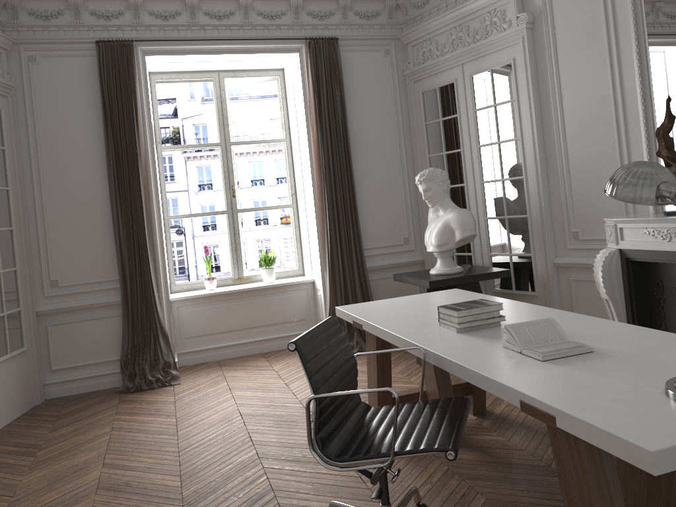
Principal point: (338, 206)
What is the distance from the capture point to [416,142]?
6.07 meters

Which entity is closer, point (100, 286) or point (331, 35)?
point (100, 286)

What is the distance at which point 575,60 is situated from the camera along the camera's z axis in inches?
179

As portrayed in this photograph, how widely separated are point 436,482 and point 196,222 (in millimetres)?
6754

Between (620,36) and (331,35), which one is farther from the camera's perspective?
(331,35)

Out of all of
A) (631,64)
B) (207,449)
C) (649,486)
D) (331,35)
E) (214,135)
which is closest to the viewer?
(649,486)

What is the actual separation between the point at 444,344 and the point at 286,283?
11.9 feet

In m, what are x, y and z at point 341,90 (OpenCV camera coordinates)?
(0.04, -1.16, 5.89)

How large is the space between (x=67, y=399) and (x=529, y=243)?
4196mm

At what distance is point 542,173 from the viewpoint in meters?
4.81

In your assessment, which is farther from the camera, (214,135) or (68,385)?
(214,135)

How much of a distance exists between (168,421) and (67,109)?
2910 mm

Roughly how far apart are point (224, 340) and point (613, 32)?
175 inches

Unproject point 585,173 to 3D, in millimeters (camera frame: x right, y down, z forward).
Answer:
(1928, -256, 4551)

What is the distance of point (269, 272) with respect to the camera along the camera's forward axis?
613 cm

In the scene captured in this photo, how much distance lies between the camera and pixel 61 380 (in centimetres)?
512

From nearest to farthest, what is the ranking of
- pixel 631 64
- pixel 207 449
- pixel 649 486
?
pixel 649 486, pixel 207 449, pixel 631 64

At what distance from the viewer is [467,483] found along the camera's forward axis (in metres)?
2.84

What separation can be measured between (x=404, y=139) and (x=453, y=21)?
1.31 m

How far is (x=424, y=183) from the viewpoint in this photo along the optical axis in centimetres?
498

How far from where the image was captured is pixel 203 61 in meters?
5.96

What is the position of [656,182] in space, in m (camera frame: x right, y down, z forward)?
(0.98, -0.07, 1.79)

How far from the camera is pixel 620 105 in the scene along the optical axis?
4.25 meters
